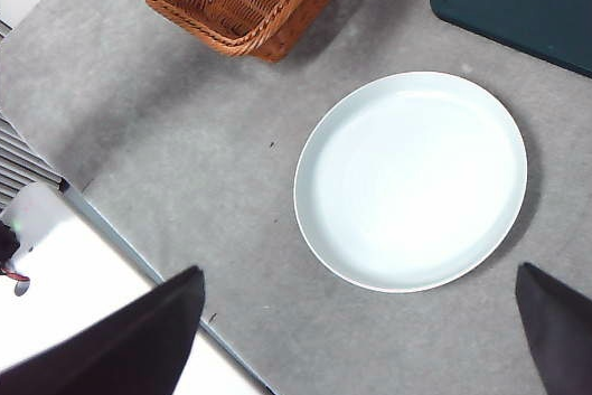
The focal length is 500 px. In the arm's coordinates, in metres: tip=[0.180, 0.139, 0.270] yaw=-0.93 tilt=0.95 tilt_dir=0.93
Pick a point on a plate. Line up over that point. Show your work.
Plate: pixel (410, 179)
Going straight down, the gripper lands at: (499, 390)
Gap right in the picture: about -0.049 m
Gap up in the picture: about 0.154 m
Picture right, in the arm's axes = (cos(yaw), sin(yaw)) = (cos(-0.93), sin(-0.93)) = (0.598, -0.802)
Picture up, in the arm's axes = (-sin(yaw), cos(yaw)) = (0.802, 0.598)
Move = gap right * picture right + gap up * picture up = -0.049 * (0.598, -0.802) + 0.154 * (0.802, 0.598) = (0.094, 0.131) m
Goal = tip + move = (0.180, 0.139) + (0.094, 0.131) = (0.274, 0.270) m
Length of the move = sqrt(0.094^2 + 0.131^2) = 0.161 m
Already lined up (within 0.02 m)? 0.161 >= 0.02, so no
